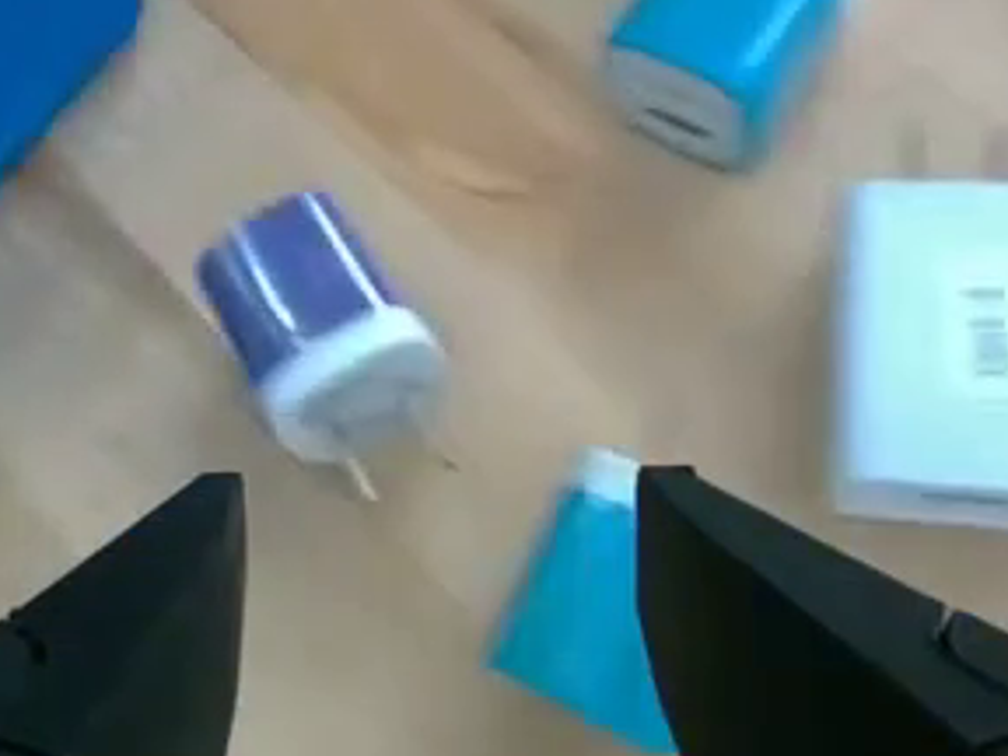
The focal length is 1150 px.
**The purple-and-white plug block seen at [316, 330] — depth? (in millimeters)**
179 mm

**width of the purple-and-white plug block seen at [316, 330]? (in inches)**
1.1 in

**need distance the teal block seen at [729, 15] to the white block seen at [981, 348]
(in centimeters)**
6.4 cm

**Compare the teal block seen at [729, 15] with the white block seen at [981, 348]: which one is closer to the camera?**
The white block

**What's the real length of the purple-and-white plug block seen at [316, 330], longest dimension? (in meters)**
0.044 m

